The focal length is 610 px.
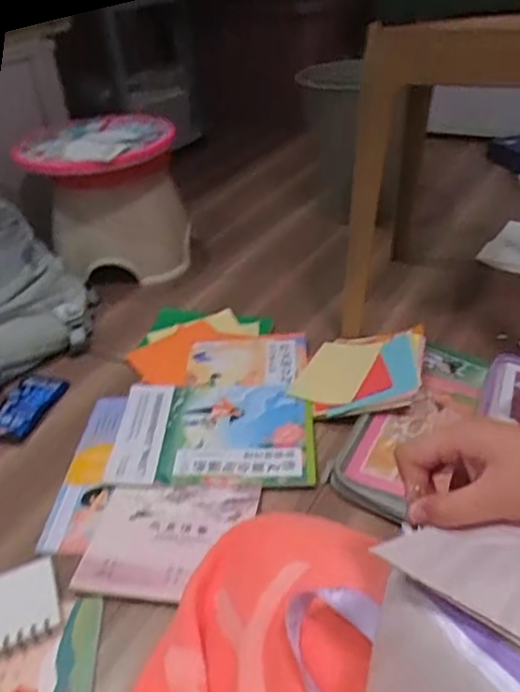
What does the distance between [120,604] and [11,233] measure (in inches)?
27.21

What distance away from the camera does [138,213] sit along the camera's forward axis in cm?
112.7

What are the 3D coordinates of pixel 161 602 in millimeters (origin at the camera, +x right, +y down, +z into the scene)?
(-99, 257, 613)

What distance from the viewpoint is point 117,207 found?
3.641 feet

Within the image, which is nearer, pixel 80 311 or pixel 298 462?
pixel 298 462

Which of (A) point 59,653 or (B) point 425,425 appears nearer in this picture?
(A) point 59,653

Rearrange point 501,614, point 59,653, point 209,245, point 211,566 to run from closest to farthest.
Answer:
1. point 501,614
2. point 211,566
3. point 59,653
4. point 209,245

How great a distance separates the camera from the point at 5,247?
3.348 ft

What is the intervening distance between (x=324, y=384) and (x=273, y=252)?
1.450 feet

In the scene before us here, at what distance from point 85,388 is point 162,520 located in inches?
12.02

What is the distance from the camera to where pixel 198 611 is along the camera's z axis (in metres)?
0.468

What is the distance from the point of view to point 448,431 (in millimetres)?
364

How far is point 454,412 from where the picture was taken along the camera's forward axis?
2.575 ft

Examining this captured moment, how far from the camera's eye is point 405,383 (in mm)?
778

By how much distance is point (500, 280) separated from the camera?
1.077m

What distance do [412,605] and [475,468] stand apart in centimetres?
9.2

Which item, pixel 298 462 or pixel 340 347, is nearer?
pixel 298 462

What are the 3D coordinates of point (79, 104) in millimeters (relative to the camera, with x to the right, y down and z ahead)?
(-480, -645, 1616)

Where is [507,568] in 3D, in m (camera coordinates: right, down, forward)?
(0.125, 0.112, 0.309)

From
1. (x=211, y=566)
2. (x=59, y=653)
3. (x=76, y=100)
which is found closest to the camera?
(x=211, y=566)

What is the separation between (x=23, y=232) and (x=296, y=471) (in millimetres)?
674

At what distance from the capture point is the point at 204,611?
1.530ft

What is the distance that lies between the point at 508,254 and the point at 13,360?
921 millimetres
